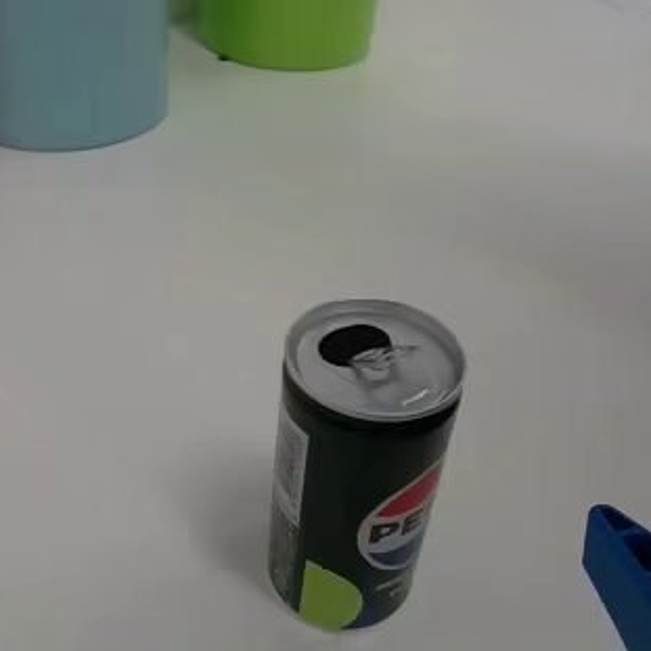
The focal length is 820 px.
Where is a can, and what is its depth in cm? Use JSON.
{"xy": [367, 490], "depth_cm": 23.4}
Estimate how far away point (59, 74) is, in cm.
51.7
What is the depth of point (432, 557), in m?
0.30
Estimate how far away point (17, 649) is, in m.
0.27
